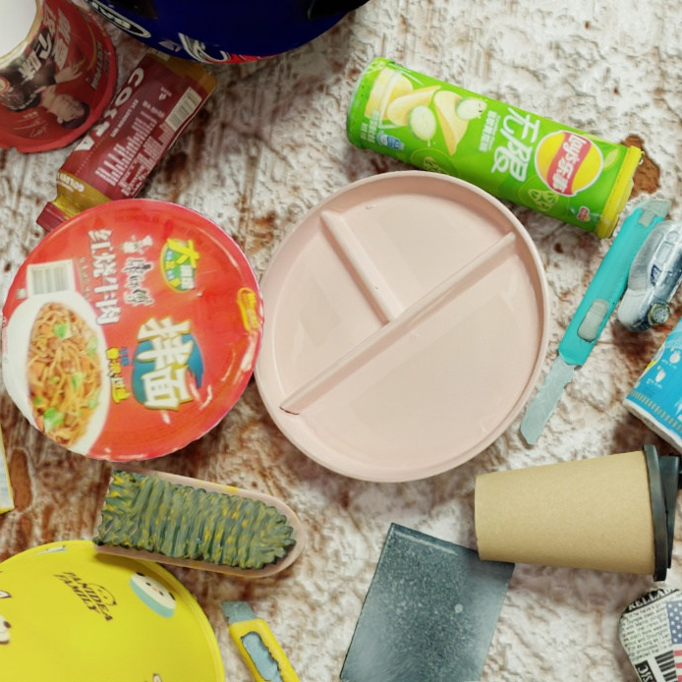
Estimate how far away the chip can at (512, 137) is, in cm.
68.3
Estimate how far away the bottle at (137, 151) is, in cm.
70.5
